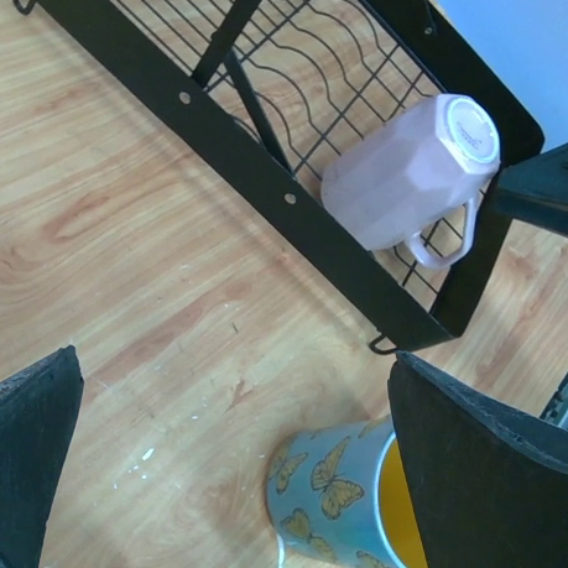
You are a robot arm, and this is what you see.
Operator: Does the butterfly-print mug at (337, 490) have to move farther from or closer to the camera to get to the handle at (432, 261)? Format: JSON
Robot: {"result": "farther"}
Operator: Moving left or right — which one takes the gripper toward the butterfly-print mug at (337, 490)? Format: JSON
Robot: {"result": "right"}
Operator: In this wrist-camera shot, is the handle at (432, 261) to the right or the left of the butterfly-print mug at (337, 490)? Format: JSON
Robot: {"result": "right"}
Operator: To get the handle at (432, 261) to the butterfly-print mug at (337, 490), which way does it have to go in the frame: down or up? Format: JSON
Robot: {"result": "down"}
